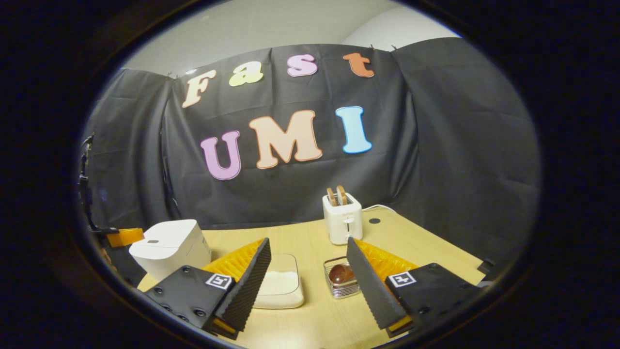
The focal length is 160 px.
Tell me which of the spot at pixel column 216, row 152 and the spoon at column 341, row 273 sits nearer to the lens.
spoon at column 341, row 273

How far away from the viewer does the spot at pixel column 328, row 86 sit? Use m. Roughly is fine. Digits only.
0.79

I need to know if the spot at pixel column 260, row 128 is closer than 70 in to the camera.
yes

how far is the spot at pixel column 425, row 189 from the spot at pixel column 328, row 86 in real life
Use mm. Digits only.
991

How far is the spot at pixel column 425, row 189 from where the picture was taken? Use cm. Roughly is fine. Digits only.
84

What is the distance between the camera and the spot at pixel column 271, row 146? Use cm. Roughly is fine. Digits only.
80

